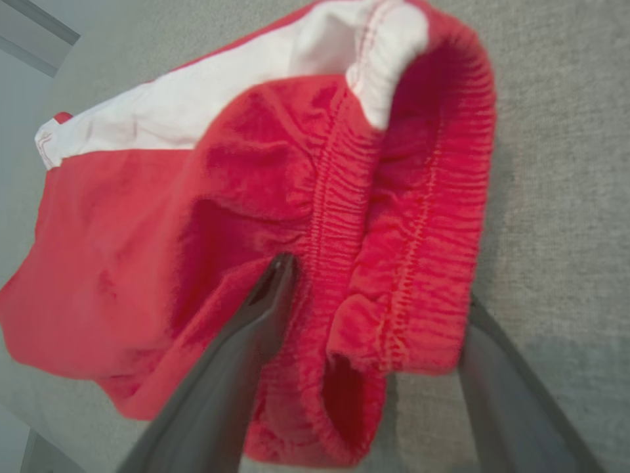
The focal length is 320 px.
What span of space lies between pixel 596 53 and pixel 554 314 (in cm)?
7.4

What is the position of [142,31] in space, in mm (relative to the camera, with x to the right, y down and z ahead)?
(-138, -164, 264)

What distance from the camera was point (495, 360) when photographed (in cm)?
6.6

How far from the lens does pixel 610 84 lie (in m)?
0.08

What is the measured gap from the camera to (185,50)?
0.677ft

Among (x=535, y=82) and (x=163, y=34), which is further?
(x=163, y=34)

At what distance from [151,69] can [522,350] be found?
0.868ft

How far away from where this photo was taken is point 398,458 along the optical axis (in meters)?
0.09

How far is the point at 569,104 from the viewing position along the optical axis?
82 millimetres

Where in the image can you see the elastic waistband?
(413,217)

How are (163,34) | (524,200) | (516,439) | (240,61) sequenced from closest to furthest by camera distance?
(516,439), (524,200), (240,61), (163,34)

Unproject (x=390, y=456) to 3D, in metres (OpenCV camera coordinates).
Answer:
(0.022, 0.065, 0.093)

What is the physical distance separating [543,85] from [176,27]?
23.3cm

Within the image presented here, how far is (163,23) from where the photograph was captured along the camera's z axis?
0.791 ft

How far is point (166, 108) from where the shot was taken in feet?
0.54

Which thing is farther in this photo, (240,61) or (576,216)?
(240,61)

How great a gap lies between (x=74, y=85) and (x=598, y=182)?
426 mm

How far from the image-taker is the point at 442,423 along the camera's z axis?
0.09m
